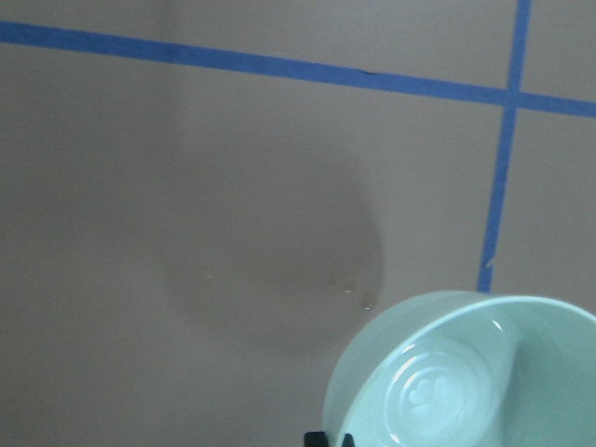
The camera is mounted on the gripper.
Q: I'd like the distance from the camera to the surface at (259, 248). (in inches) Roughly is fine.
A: Estimated at 9 inches.
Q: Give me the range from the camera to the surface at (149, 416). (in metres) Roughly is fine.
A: Depth: 0.24 metres.
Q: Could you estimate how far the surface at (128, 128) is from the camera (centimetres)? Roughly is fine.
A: Looks like 22 centimetres.
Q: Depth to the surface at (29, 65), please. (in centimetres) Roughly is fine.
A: I'd say 21 centimetres.
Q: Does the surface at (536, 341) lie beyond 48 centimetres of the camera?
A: No
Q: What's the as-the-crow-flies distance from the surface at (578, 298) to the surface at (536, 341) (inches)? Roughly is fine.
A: approx 5 inches
